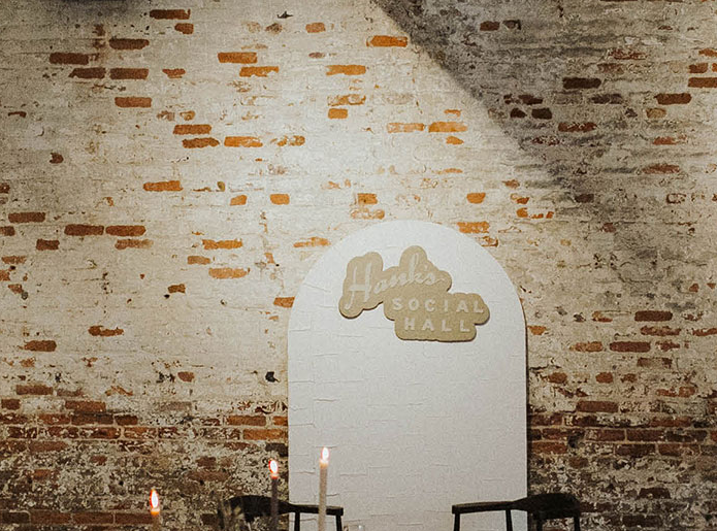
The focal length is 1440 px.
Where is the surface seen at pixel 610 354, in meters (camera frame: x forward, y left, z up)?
(7.31, -1.29, -0.46)

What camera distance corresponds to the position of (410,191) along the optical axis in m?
7.44

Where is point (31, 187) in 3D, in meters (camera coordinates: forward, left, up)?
(7.65, 1.68, 0.41)

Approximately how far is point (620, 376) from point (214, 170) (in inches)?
92.5

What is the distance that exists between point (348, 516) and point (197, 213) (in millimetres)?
1729

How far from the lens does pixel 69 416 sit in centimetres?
763

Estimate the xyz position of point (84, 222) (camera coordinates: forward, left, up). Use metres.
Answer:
(7.61, 1.40, 0.23)

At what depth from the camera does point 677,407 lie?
7.28m

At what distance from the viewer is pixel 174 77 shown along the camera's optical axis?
7578 mm

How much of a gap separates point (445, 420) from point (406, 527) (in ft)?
1.87

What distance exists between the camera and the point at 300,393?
24.4 ft

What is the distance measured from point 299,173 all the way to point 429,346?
3.68 ft

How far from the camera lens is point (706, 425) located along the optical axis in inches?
286

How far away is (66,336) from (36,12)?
1.69 m

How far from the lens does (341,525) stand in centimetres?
698

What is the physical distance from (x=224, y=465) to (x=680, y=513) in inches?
92.5

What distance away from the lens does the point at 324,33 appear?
749cm

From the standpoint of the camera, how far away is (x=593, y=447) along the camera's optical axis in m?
7.31
